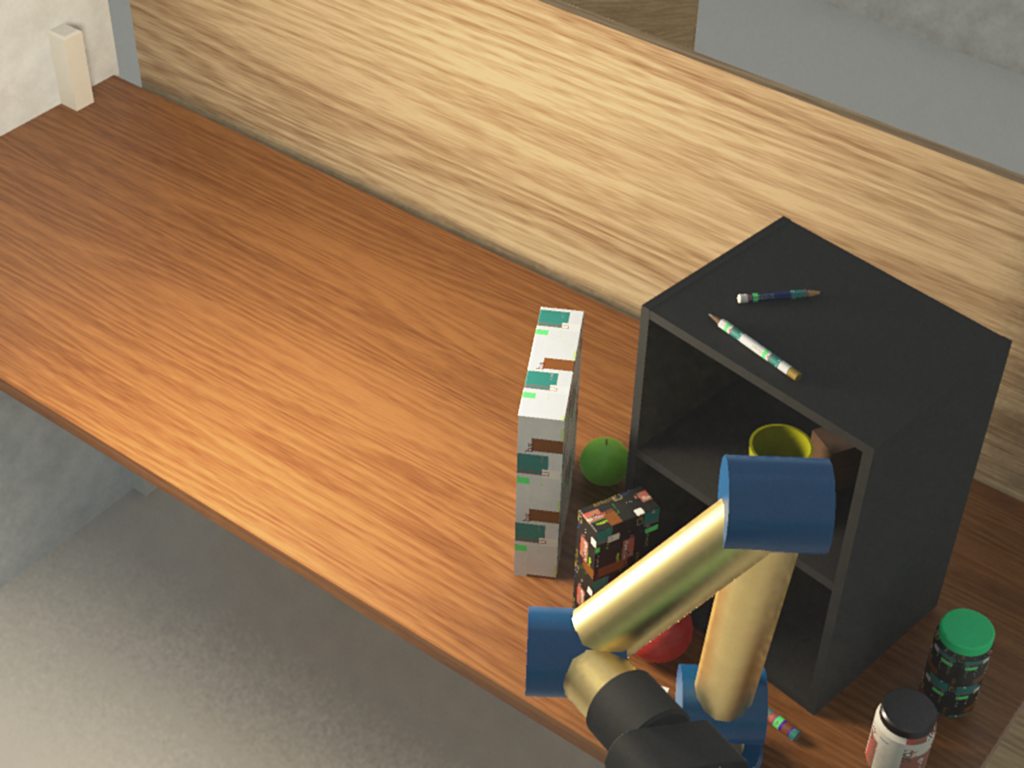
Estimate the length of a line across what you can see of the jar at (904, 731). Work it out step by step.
Physical span ≈ 6.5 cm
Opposite edges: (873, 723), (932, 739)
Apparent span = √((932 − 873)² + (739 − 723)²) = 61 px
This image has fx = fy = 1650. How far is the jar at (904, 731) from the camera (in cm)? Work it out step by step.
Distance = focal length × physical span / apparent span = 1650 × 6.5 / 61 = 175.8 cm
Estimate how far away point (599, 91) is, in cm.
236.9
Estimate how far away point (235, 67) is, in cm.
285.7
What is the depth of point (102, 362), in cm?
236.7
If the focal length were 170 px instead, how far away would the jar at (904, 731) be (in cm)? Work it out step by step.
Distance = focal length × physical span / apparent span = 170 × 6.5 / 61 = 18.1 cm
